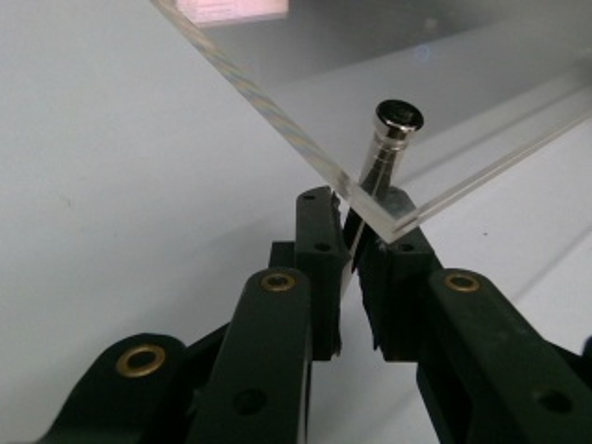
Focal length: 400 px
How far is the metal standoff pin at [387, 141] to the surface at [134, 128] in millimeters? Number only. 100
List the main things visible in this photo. Black gripper, shiny metal pin, clear sheet, pale surface
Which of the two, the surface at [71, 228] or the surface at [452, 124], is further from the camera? surface at [452, 124]
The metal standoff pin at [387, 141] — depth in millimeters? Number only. 61
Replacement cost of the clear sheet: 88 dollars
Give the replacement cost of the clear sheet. 88 dollars
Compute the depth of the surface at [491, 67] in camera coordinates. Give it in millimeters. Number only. 204
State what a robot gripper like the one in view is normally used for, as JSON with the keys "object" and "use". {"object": "robot gripper", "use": "grasping and holding objects"}
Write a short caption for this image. Black gripper and metal pin by a clear sheet's corner
